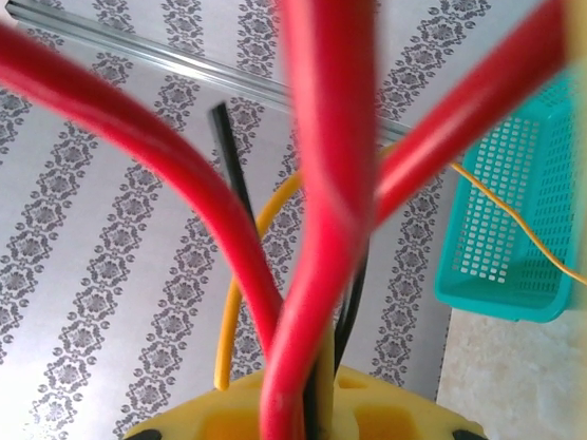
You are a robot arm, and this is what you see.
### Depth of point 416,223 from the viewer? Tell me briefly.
It's roughly 84.4 cm from the lens.

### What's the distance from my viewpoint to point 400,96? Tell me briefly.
It's roughly 76.8 cm from the lens.

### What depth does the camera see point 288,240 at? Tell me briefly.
Approximately 79.5 cm.

